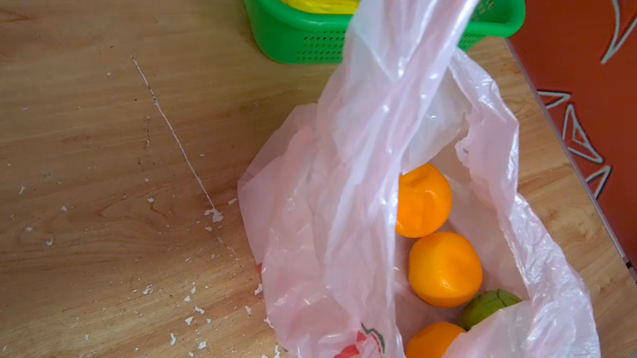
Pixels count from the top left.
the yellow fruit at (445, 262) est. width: 8 centimeters
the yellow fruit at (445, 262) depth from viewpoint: 34 centimeters
